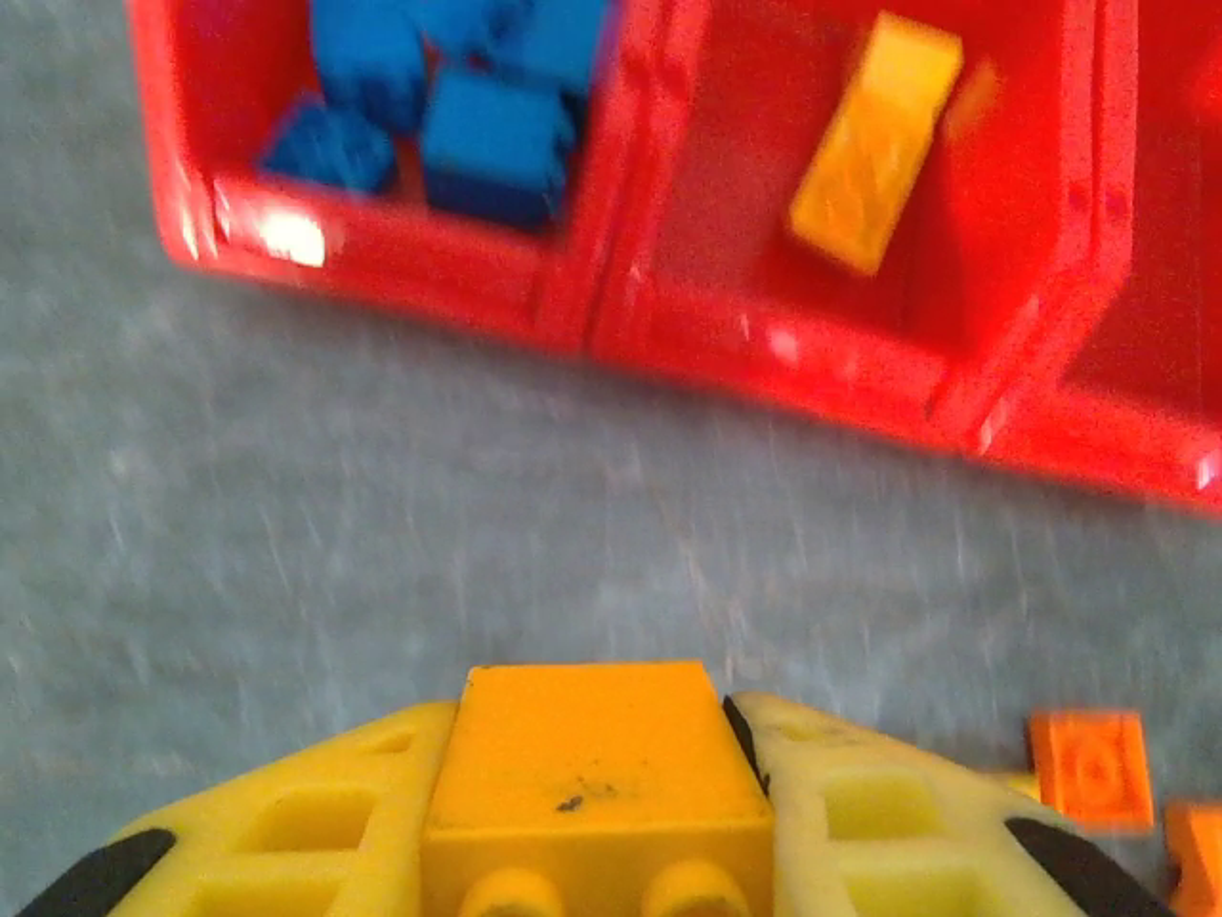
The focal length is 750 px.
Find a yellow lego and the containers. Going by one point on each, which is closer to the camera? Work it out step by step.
Yellow lego: pixel (596, 767), depth ≈ 7.7 cm
Containers: pixel (764, 354), depth ≈ 21.8 cm
Depths: 7.7 < 21.8
Answer: yellow lego
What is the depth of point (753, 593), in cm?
24.0
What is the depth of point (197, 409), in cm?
22.7
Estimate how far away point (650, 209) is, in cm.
19.1
